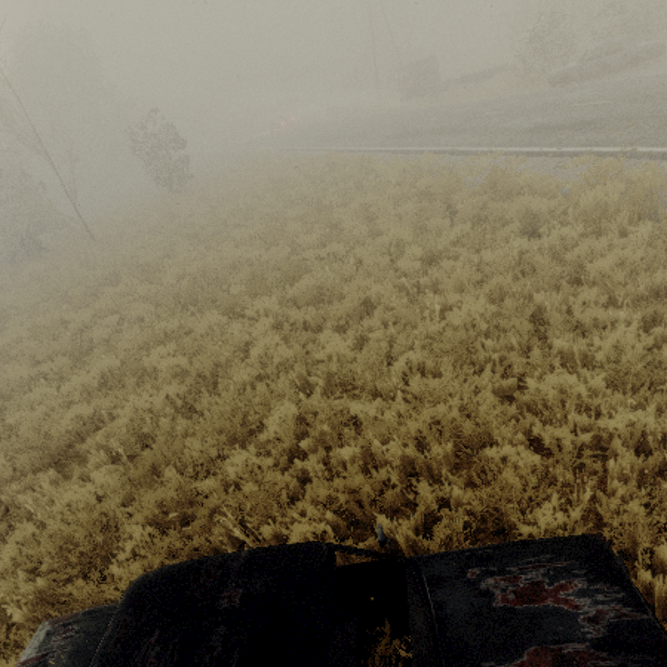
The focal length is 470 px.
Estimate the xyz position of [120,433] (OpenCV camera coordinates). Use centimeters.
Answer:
(-293, 140, 653)

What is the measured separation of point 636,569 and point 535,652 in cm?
161

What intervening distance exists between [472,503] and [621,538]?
3.54ft

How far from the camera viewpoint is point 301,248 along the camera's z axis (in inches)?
490

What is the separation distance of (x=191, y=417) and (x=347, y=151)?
69.2 feet

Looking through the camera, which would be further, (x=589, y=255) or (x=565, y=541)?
(x=589, y=255)

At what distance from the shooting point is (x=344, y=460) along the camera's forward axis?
5.05m

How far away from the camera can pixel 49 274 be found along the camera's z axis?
68.8 ft

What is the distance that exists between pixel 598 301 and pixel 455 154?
1195 cm

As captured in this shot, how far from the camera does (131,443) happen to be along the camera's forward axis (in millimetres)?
6614

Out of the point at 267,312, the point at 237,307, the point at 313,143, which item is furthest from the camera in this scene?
the point at 313,143

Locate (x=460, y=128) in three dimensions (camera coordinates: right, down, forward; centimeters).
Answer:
(501, -800, 1933)

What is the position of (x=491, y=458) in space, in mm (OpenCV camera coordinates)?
(1535, 1222, 4476)

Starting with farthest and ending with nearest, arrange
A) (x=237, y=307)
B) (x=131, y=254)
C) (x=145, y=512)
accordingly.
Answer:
(x=131, y=254), (x=237, y=307), (x=145, y=512)

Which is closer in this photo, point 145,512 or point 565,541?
point 565,541

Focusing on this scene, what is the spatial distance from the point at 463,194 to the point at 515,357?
21.9 ft

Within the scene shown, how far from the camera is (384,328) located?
766 centimetres

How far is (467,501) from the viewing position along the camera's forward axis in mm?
3981

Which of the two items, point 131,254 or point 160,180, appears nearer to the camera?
point 131,254

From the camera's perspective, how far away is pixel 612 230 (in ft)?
24.1

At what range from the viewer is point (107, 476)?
5.83 m

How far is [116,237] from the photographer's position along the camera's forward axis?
924 inches

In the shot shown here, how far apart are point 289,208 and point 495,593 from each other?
15369 mm
